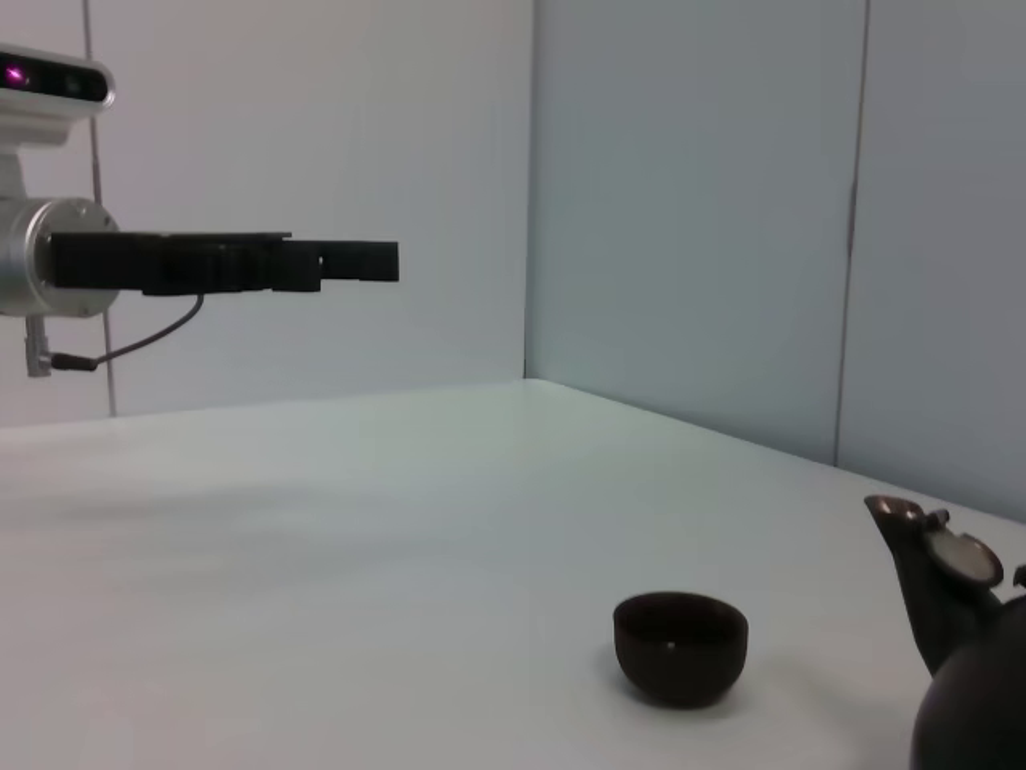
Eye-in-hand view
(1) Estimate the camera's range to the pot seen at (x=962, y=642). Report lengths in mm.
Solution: 294 millimeters.
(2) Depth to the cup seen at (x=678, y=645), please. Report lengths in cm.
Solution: 35.6 centimeters.
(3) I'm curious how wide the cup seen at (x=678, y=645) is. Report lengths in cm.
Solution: 4.9 centimeters.
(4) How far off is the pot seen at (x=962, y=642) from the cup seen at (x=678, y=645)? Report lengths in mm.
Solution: 99 millimeters.
